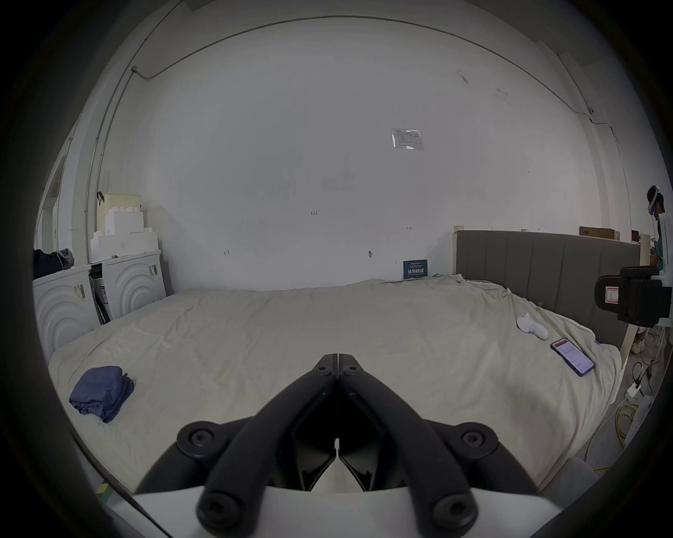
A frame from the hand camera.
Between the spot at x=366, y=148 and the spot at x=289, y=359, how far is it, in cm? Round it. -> The actual distance between the spot at x=289, y=359 and the spot at x=366, y=148 is close to 126 centimeters.
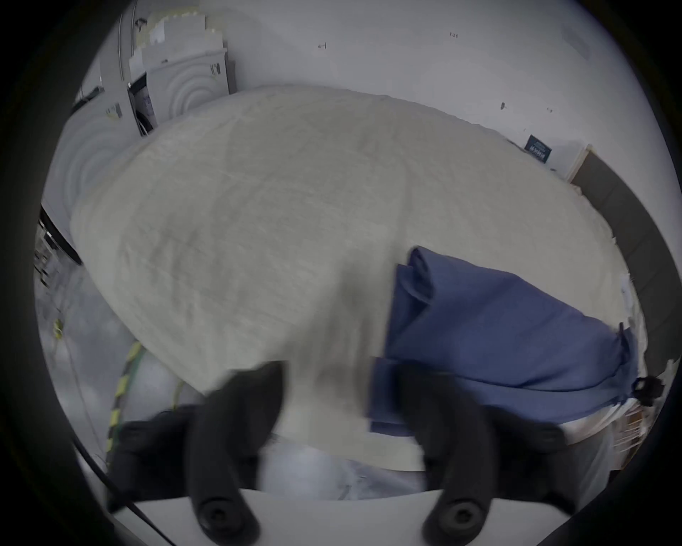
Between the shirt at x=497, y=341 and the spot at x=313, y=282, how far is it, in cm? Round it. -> The actual distance between the spot at x=313, y=282 and the shirt at x=497, y=341 is close to 16 centimeters.
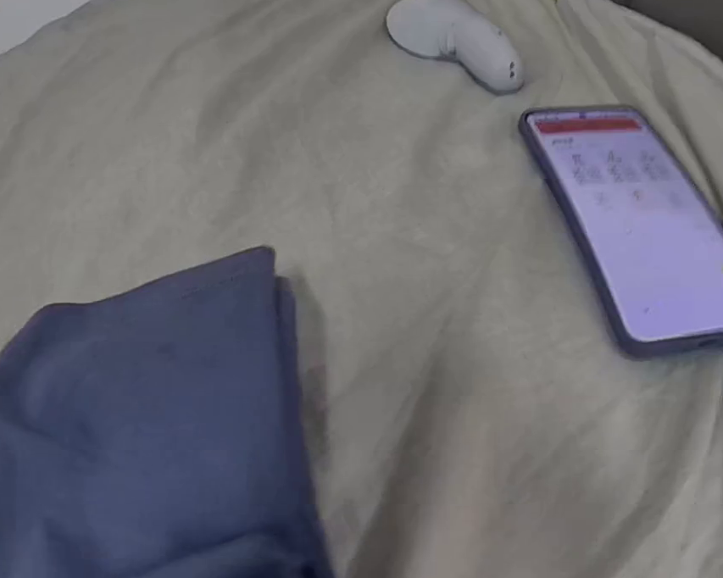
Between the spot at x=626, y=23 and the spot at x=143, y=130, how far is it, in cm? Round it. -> The actual distance between the spot at x=143, y=130 and the spot at x=626, y=23 is close to 35 centimeters.
